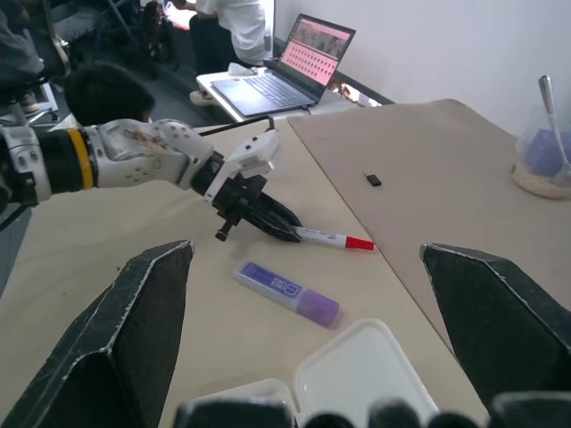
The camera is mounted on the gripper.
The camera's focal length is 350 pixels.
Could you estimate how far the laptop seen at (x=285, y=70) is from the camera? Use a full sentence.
The distance between the lens and the laptop seen at (x=285, y=70) is 1204 mm.
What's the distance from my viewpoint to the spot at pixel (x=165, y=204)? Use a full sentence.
The spot at pixel (x=165, y=204) sits 447 mm from the camera.
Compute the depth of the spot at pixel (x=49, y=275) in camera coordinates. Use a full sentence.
The distance between the lens and the spot at pixel (x=49, y=275) is 355 mm.
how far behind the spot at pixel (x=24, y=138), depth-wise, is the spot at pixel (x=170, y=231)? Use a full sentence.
The difference in camera distance, the spot at pixel (x=170, y=231) minus the spot at pixel (x=24, y=138), is 117 mm.
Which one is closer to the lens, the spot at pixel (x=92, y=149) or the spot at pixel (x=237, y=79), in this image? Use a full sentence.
Between the spot at pixel (x=92, y=149) and the spot at pixel (x=237, y=79), the one that comes first in depth is the spot at pixel (x=92, y=149).
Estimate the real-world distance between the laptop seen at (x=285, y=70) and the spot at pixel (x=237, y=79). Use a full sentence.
The Euclidean distance from the laptop seen at (x=285, y=70) to the spot at pixel (x=237, y=79) measures 168 mm.
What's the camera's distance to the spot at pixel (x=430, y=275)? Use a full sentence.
Looking through the camera, the spot at pixel (x=430, y=275) is about 98 mm away.
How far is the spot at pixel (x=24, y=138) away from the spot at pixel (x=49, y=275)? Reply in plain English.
Straight-line distance, the spot at pixel (x=24, y=138) to the spot at pixel (x=49, y=275): 142 mm.
